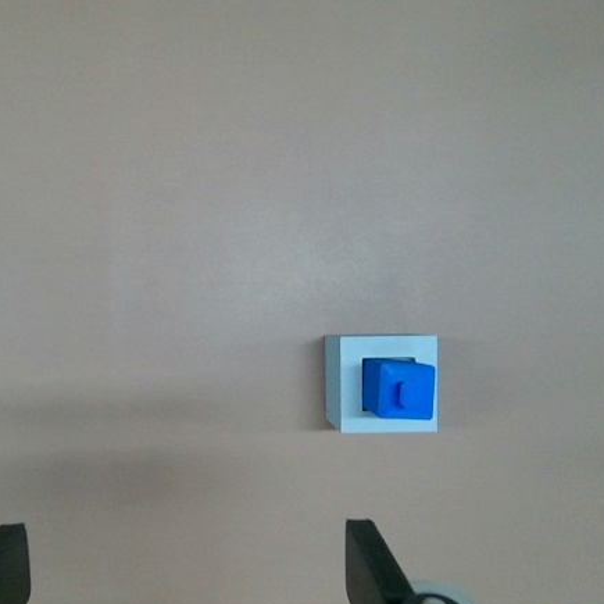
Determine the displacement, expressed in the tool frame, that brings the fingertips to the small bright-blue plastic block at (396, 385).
6.0 in to the right, 1.1 in down, 11.6 in forward
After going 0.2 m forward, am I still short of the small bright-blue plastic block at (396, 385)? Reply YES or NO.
YES
